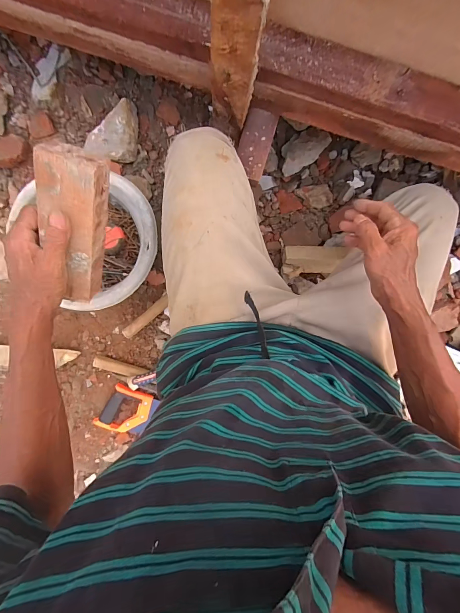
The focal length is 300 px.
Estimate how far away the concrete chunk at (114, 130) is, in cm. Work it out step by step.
Edges: (123, 97), (123, 163)
Physical span ≈ 14.4 cm
Span in the image = 163 - 97 = 66 px
Depth = focal length * physical span / span in the image = 300 * 14.4 / 66 = 65.5 cm
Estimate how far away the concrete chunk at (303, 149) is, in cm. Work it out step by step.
Edges: (281, 171), (331, 138)
Physical span ≈ 13.7 cm
Span in the image = sqrt((331 - 281)^2 + (171 - 138)^2) = 60 px
Depth = focal length * physical span / span in the image = 300 * 13.7 / 60 = 68.5 cm
